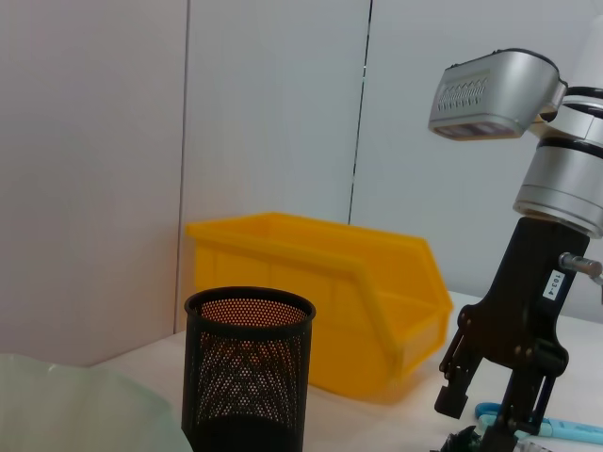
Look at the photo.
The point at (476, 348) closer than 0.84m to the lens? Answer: Yes.
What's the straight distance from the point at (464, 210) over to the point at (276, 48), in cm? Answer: Estimated: 36.8cm.
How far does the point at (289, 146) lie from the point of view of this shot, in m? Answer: Its depth is about 0.712m.
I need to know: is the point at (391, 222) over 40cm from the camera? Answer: Yes.
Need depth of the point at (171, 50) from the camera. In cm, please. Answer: Depth: 50.9cm.
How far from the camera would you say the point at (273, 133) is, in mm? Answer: Roughly 676mm from the viewpoint.
